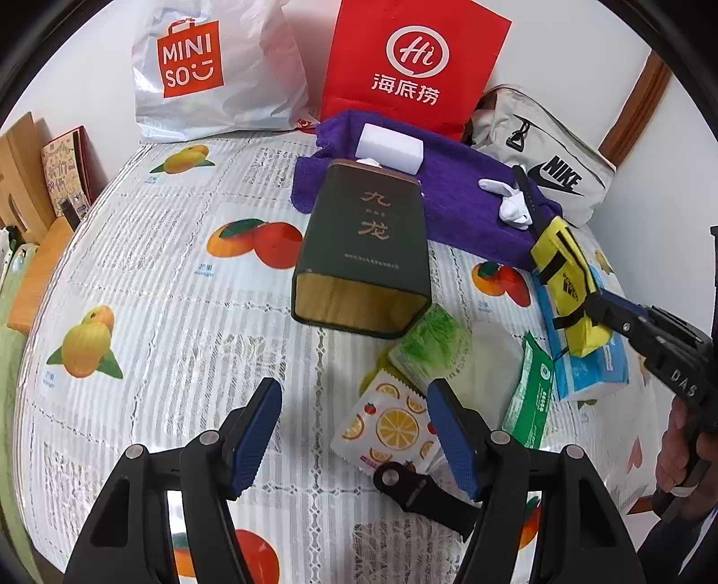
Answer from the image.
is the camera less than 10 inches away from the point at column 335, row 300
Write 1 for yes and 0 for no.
1
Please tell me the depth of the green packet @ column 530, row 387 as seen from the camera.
7.9 inches
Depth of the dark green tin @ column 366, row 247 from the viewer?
6.1 inches
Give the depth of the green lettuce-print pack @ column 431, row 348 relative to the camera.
7.0 inches
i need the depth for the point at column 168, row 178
9.3 inches
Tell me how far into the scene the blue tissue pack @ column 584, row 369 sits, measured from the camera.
7.2 inches
